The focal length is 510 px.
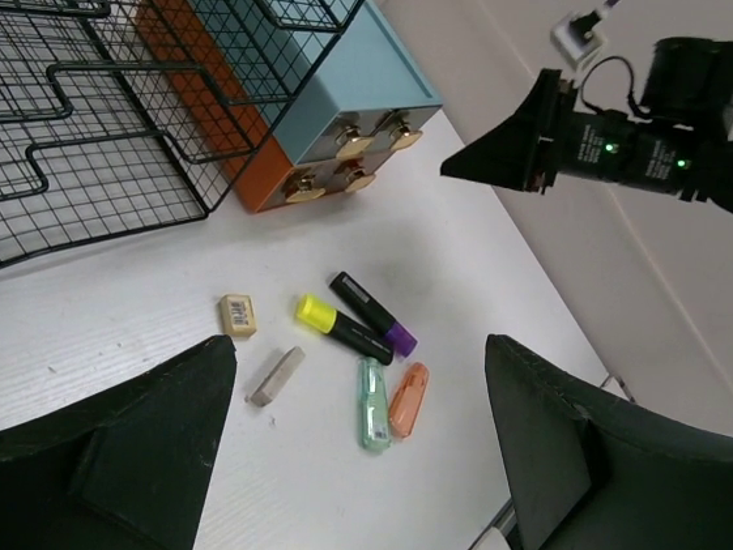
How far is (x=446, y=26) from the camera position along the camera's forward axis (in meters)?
0.842

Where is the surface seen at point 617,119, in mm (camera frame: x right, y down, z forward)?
(211, -130, 426)

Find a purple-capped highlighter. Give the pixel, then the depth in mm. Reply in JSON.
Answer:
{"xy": [373, 312], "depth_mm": 499}

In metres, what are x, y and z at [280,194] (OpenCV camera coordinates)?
(-0.079, -0.074, 0.474)

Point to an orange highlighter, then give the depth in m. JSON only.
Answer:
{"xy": [408, 400], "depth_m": 0.471}

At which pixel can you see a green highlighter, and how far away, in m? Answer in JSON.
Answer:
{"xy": [373, 404], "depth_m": 0.444}

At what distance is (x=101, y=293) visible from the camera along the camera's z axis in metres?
0.361

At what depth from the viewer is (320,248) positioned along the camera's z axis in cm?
51.8

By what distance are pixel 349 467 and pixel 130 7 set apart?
0.483 m

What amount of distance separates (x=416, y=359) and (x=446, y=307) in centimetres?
9.9

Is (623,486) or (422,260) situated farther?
(422,260)

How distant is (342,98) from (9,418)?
306 mm

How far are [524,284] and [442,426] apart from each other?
319 millimetres

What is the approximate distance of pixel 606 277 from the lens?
2.489ft

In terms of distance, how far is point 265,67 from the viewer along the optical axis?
0.418 metres

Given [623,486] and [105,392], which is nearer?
[623,486]

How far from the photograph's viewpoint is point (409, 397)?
0.473m

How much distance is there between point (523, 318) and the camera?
69.4 cm

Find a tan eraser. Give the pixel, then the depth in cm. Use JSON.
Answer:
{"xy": [237, 314], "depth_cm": 40.5}

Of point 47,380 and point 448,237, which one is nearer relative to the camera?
point 47,380

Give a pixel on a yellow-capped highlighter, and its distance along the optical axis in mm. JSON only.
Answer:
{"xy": [342, 331], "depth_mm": 464}

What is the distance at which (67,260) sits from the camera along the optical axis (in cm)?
35.8

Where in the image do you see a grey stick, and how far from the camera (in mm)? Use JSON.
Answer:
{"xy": [277, 375], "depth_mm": 392}
